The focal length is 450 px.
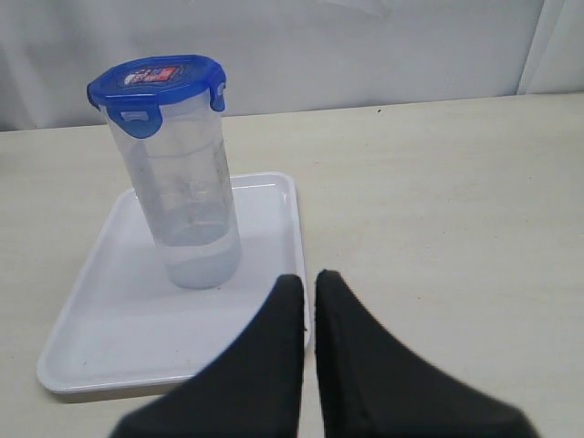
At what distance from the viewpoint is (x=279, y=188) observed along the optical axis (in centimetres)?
50.3

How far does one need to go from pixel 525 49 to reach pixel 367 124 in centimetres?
24.2

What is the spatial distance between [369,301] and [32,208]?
0.401 m

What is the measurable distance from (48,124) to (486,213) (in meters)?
0.659

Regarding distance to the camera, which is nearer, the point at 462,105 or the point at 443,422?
the point at 443,422

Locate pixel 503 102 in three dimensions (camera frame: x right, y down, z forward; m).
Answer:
(0.305, -0.143, 0.653)

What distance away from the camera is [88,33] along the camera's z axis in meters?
0.633

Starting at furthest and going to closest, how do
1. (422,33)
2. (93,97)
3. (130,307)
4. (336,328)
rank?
1. (422,33)
2. (130,307)
3. (93,97)
4. (336,328)

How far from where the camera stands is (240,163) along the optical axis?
0.569 m

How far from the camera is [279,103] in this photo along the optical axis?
0.691 m

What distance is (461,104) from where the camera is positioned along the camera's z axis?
2.162ft

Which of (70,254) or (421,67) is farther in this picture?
(421,67)

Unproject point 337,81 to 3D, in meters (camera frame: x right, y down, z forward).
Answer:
(0.068, -0.179, 0.668)

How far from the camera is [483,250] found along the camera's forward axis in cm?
40.0

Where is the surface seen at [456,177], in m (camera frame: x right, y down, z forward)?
(0.183, -0.027, 0.500)

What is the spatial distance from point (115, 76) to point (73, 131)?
0.453 m

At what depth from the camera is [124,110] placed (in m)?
0.273

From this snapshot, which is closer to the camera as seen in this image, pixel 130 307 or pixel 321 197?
pixel 130 307

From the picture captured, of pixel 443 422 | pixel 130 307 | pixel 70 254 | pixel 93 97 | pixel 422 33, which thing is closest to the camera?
pixel 443 422

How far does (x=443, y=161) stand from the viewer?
1.737 ft

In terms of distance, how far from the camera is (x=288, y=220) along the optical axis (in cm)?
45.5

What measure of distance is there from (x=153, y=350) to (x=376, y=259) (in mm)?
199

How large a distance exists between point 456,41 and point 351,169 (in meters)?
0.260
